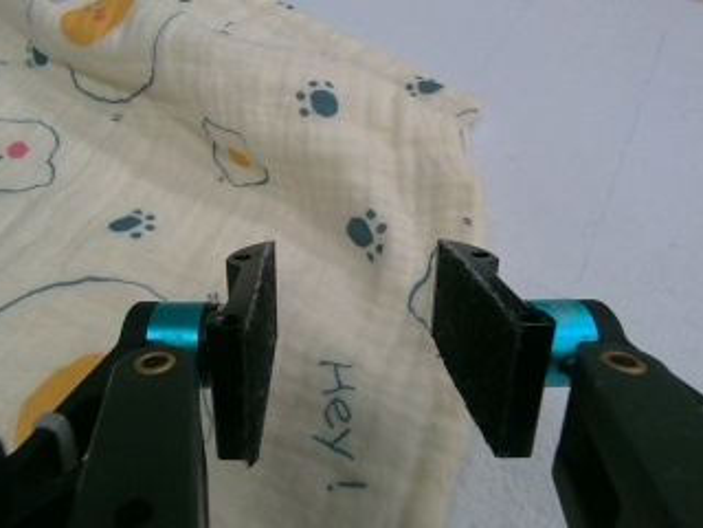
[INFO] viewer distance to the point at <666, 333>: 6.2 in
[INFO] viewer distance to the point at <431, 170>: 7.3 in
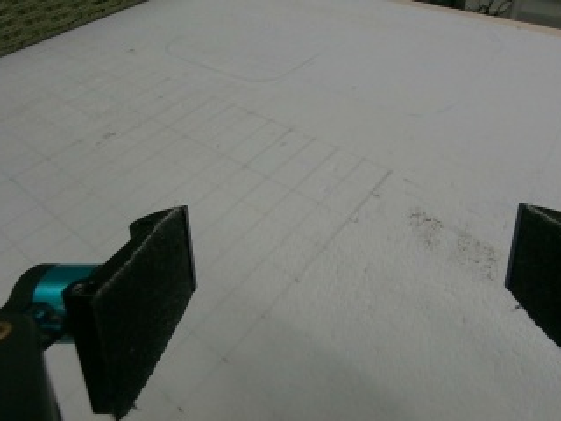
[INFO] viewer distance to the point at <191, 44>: 15.0 in
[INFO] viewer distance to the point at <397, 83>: 11.8 in
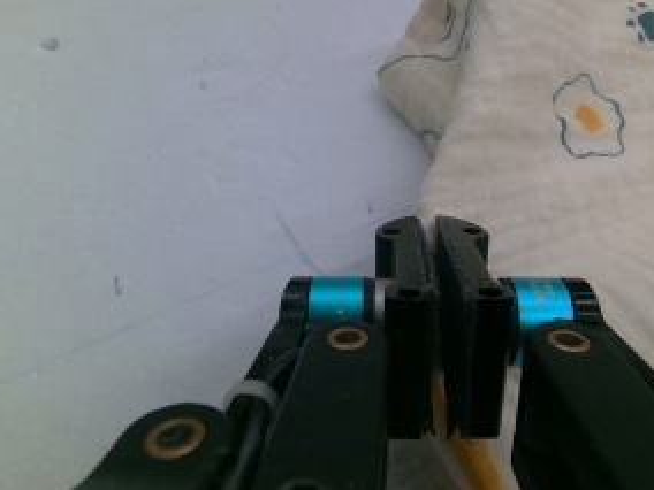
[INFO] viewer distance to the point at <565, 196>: 4.8 in
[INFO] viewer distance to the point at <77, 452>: 4.3 in
